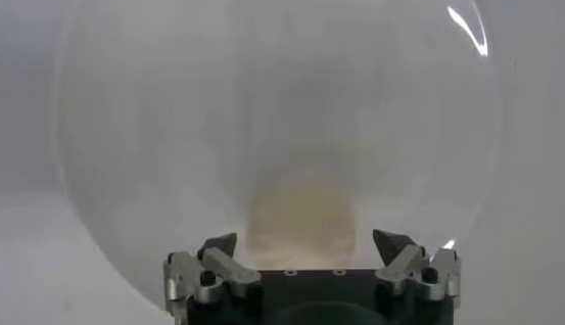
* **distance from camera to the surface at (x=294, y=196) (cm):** 25.5
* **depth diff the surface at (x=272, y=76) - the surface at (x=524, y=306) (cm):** -9.2
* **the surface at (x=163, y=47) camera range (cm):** 21.9
